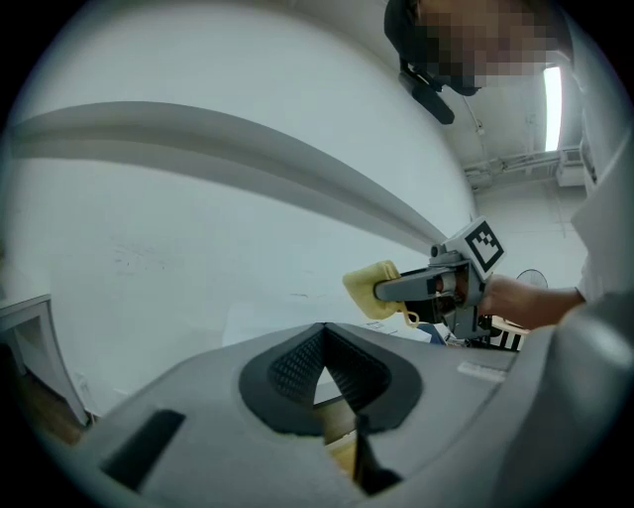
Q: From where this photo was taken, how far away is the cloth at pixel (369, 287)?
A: Approx. 0.201 m
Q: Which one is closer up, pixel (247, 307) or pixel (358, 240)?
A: Pixel (247, 307)
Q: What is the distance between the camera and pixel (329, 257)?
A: Approx. 0.645 m
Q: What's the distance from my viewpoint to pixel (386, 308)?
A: Approx. 0.192 m
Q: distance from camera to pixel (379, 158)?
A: Approx. 0.578 m
